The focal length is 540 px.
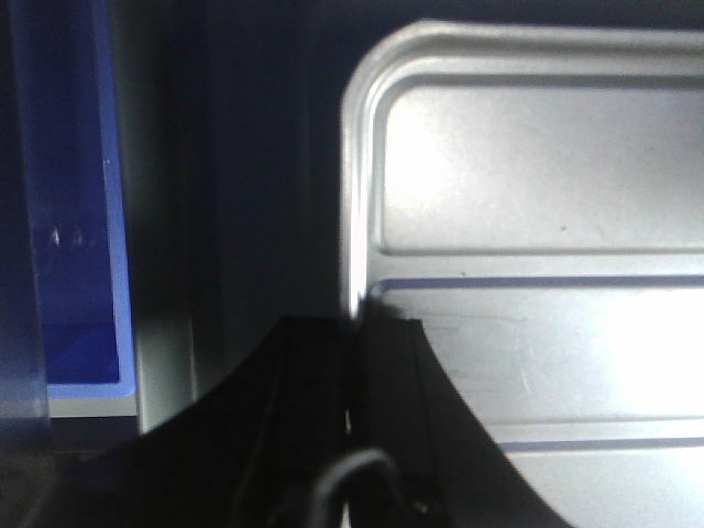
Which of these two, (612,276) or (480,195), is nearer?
(480,195)

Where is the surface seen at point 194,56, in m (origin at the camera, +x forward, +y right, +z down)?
(0.132, -0.035, -0.044)

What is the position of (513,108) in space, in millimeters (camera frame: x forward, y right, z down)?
(118, 38, -28)

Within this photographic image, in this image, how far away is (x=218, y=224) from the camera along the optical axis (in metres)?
0.14

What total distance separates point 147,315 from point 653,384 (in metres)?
0.14

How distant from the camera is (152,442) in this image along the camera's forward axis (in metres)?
0.07

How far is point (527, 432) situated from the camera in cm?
15.4

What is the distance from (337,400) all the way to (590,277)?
4.02 inches

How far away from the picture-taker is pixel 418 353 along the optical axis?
0.10m

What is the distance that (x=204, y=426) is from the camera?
75mm

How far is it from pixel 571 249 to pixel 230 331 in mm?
101

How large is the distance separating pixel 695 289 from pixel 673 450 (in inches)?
1.72

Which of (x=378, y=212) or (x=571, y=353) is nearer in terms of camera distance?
(x=378, y=212)

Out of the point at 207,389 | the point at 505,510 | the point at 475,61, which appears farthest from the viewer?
the point at 207,389

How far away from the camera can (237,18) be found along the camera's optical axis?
5.18 inches

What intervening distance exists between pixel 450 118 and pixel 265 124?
0.05 metres

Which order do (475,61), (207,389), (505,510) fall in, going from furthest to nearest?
(207,389)
(475,61)
(505,510)

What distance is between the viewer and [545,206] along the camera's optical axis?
15.8 centimetres

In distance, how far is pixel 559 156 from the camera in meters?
0.16

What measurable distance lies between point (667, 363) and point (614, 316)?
0.02m

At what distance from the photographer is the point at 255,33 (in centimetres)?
13.8

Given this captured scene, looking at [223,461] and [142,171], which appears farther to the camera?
[142,171]

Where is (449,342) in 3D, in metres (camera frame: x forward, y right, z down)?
(0.155, 0.032, 0.030)
